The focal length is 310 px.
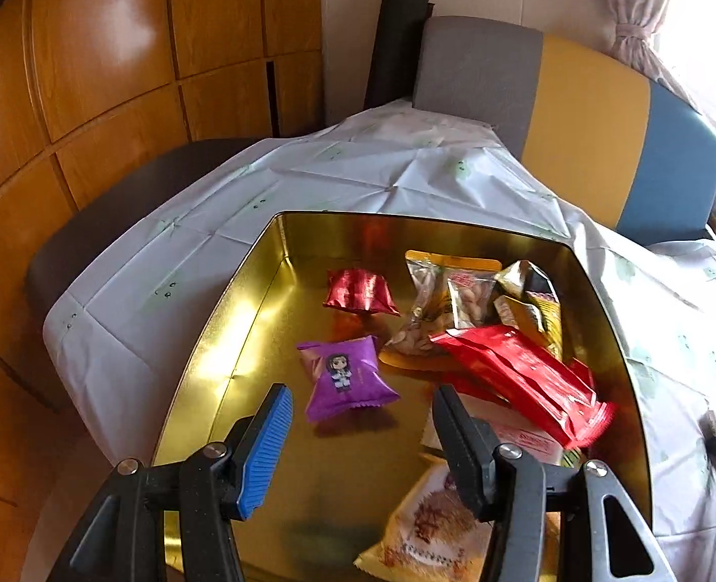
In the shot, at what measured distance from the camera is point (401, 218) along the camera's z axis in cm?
25.8

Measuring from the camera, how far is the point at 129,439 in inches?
6.65

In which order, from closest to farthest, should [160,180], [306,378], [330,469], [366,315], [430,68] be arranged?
[330,469], [306,378], [366,315], [160,180], [430,68]

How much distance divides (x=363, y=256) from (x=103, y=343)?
0.893ft

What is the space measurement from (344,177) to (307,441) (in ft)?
1.138

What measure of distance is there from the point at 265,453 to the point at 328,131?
67.8 centimetres

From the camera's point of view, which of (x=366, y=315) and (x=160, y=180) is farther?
(x=160, y=180)

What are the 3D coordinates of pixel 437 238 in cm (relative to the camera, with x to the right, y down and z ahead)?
(6.9, -4.6, 26.3)

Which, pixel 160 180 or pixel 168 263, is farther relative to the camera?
pixel 160 180

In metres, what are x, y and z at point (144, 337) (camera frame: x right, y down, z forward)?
(-0.194, 0.040, 0.233)

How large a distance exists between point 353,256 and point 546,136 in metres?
0.828

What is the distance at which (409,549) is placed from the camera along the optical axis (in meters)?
0.114

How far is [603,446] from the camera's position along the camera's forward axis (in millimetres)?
141

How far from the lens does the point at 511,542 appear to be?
0.040 meters

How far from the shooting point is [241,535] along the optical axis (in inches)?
5.17

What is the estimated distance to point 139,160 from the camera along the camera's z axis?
0.592 m

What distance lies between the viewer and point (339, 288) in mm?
232

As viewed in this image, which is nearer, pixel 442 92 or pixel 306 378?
pixel 306 378

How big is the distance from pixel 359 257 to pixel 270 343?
0.115m

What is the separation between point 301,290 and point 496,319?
6.37 inches

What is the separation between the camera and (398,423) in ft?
0.605

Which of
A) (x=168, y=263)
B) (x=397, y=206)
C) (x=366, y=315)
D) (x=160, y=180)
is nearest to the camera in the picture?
(x=366, y=315)

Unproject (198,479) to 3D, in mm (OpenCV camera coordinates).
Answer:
(-40, 46, 59)
